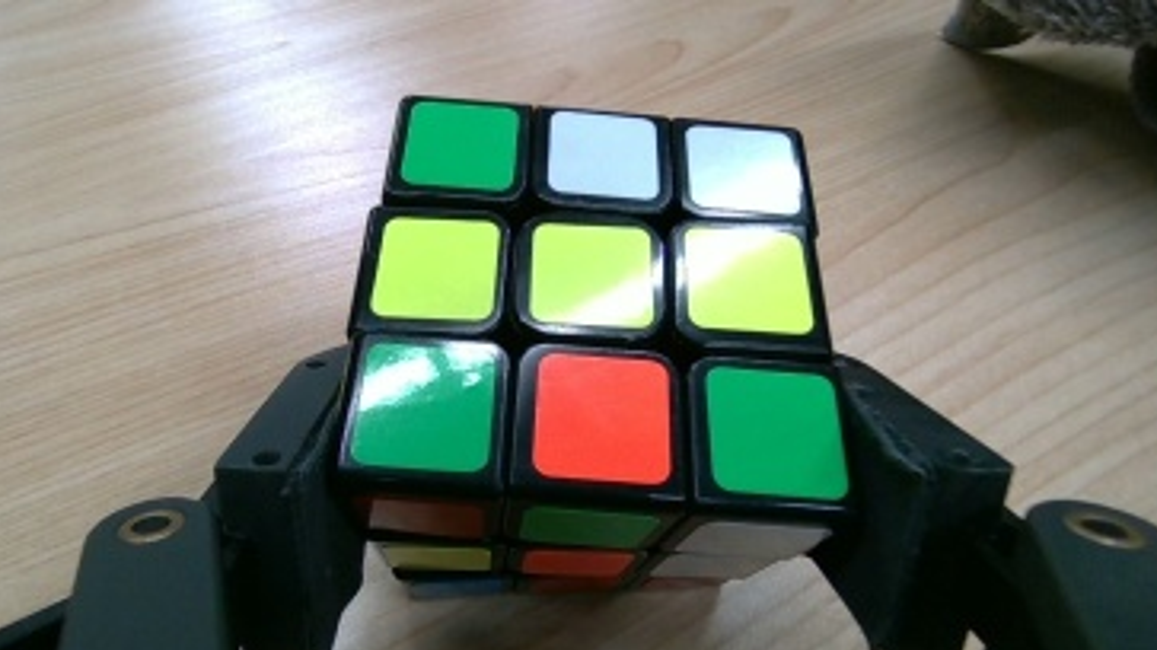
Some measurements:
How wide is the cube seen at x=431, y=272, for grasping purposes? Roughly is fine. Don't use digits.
Sixteen millimetres

